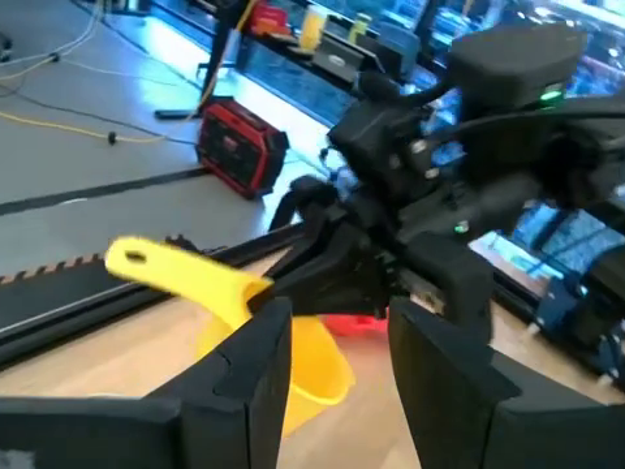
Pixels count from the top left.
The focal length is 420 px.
### Point (580,351) is how far from the camera? (Unit: meters) Format: JSON
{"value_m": 0.60}

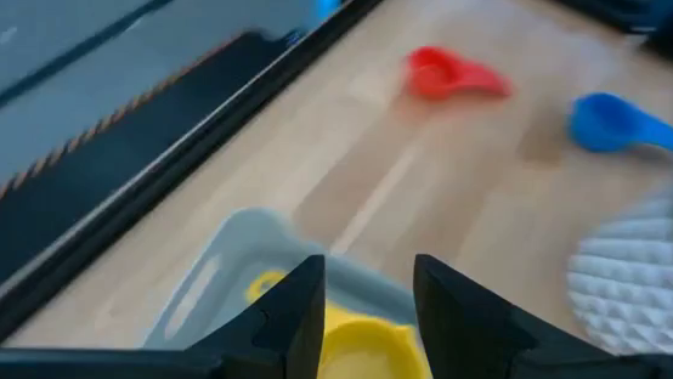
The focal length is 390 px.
### Point (548,89) is how far from the camera? (Unit: meters) Format: JSON
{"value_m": 0.48}

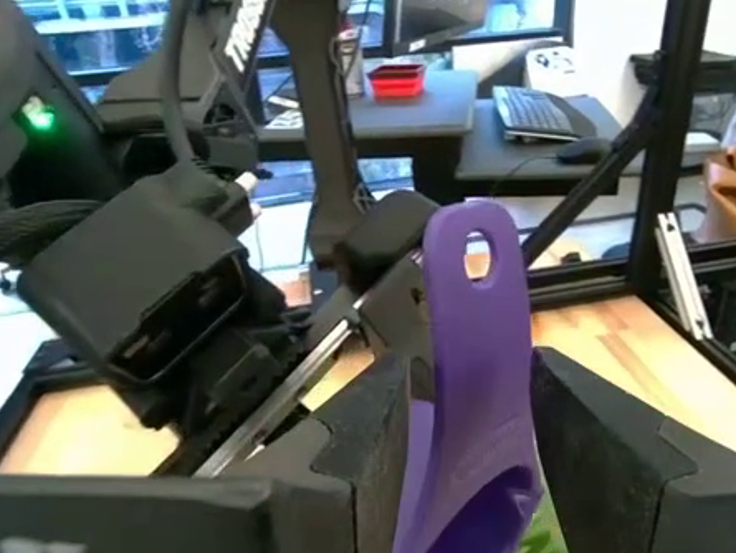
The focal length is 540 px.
### Point (596,437) is how far from the camera? (Unit: meters) Format: JSON
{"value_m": 0.07}

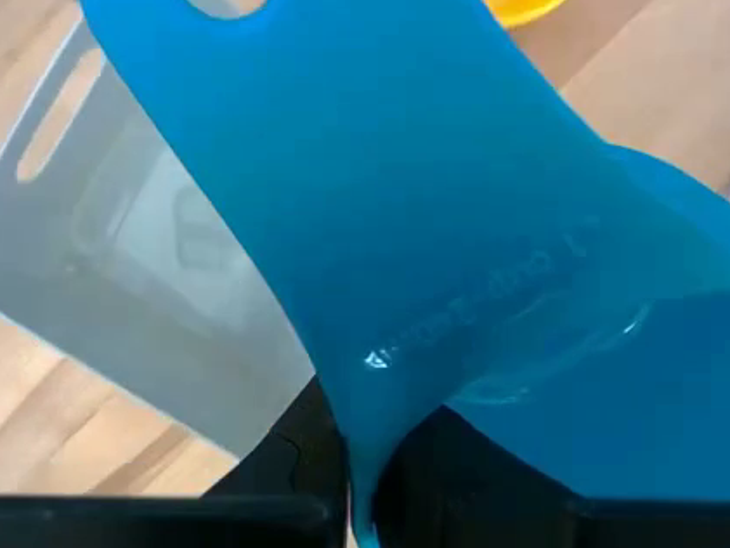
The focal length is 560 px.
### Point (221,241) is how far from the camera? (Unit: meters) Format: JSON
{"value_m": 0.27}

